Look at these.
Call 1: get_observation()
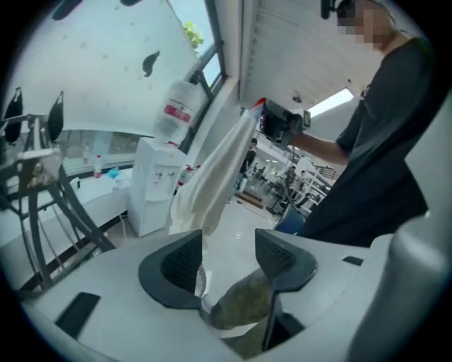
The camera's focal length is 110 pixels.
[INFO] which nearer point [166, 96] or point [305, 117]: Point [305, 117].
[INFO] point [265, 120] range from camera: 31 centimetres.
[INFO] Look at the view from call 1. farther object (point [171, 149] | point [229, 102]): Point [229, 102].
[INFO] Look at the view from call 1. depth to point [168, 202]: 90 centimetres.
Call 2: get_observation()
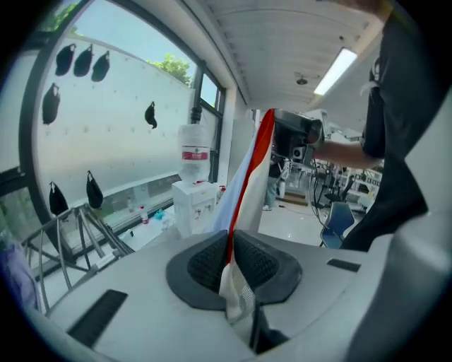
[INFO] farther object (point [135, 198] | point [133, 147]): Point [135, 198].
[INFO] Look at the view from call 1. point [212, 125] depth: 214 centimetres.
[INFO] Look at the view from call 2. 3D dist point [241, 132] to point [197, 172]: 175 centimetres.
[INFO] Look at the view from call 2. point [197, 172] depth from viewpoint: 79 centimetres.
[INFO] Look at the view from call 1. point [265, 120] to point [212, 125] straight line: 212 centimetres.
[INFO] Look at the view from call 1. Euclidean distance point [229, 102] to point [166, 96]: 226 centimetres.
